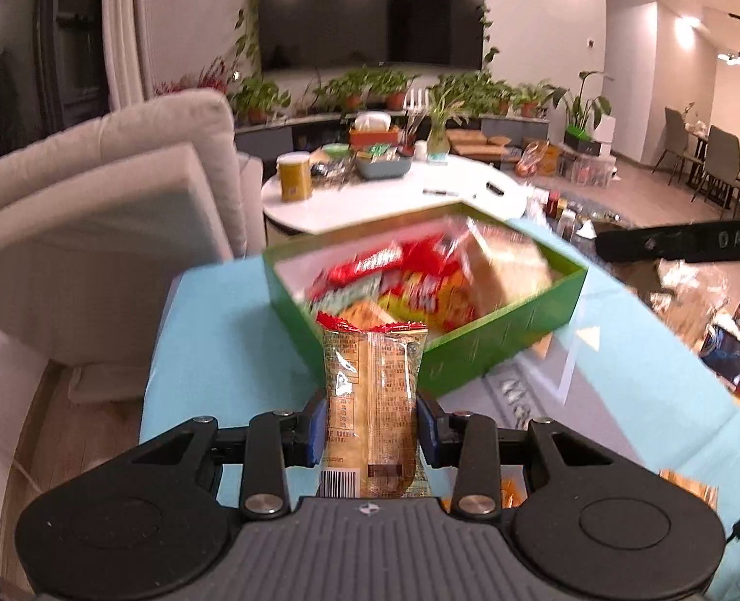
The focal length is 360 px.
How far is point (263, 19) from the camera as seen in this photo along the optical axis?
173.4cm

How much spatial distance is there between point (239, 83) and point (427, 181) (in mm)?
1699

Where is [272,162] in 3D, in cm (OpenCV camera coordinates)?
(-61.9, -88.5, 216.0)

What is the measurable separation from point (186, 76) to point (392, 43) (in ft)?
4.548

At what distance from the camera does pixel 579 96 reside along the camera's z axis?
2.345 metres

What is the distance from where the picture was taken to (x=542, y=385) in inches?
11.69

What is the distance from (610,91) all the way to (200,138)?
4454mm

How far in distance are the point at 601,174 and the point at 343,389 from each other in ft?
10.093

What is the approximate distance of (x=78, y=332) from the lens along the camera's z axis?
1.754ft

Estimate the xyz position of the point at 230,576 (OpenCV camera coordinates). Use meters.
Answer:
(-0.021, 0.041, 0.040)

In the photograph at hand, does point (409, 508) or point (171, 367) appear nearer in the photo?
point (409, 508)

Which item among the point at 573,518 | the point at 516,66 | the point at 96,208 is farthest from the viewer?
the point at 516,66

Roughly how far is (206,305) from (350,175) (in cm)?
76.8

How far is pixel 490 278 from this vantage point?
0.297 meters

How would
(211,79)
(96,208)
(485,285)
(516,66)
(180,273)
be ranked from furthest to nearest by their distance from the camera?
1. (516,66)
2. (211,79)
3. (180,273)
4. (96,208)
5. (485,285)

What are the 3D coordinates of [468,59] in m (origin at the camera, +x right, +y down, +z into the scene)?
(0.730, -1.803, 2.209)

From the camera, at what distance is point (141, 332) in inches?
23.91

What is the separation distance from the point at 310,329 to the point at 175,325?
0.202 metres

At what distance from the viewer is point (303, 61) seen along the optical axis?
6.518ft

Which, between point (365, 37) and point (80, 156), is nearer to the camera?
point (80, 156)

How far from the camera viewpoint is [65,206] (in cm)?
32.4

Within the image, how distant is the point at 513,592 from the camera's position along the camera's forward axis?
37 mm

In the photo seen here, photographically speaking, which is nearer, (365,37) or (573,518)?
(573,518)
